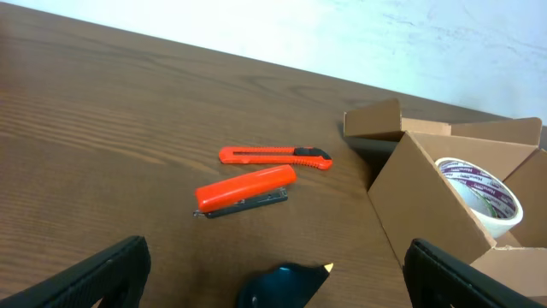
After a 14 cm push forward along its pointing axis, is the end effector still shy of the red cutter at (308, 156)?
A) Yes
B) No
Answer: A
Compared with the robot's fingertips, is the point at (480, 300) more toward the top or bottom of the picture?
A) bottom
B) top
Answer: A
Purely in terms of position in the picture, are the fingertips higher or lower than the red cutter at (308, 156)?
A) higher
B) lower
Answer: B
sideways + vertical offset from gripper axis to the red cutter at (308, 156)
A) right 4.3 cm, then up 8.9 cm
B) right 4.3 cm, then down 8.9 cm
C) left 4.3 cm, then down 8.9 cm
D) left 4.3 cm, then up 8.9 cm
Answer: B
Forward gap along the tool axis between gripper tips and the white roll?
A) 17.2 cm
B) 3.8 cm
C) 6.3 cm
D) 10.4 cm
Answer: A
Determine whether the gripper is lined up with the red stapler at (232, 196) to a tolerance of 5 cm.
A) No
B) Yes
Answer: A
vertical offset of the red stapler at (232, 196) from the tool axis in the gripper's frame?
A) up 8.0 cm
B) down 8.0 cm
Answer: B
